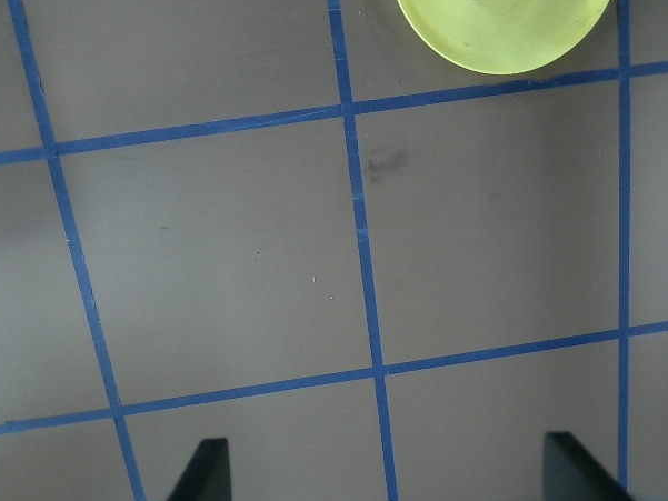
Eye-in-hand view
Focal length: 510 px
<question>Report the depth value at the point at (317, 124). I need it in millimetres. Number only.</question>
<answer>426</answer>
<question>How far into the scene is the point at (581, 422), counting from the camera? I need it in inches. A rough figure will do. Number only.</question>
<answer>20</answer>
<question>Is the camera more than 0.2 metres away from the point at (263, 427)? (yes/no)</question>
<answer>Yes.</answer>
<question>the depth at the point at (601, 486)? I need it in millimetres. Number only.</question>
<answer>113</answer>
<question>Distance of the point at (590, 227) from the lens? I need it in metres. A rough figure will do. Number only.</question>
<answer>0.46</answer>
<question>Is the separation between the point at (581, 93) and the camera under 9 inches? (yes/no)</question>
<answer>No.</answer>
